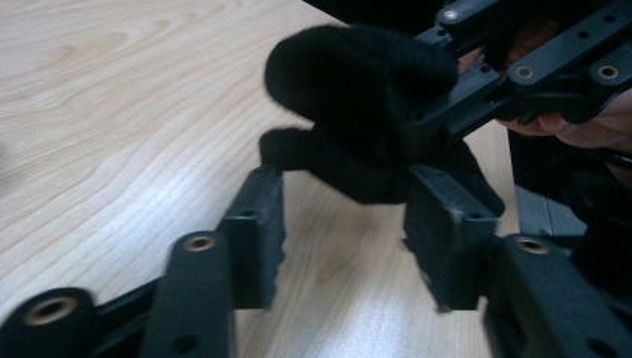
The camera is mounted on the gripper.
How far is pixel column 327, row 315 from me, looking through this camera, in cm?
It's about 15.4 cm away.
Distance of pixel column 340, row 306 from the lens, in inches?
Estimated at 6.3 in.
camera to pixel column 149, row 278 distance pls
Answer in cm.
I'd estimate 13.9 cm.
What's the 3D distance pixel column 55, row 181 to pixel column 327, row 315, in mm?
Around 145 mm.
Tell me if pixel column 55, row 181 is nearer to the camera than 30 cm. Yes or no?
Yes
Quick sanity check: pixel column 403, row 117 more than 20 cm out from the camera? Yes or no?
No
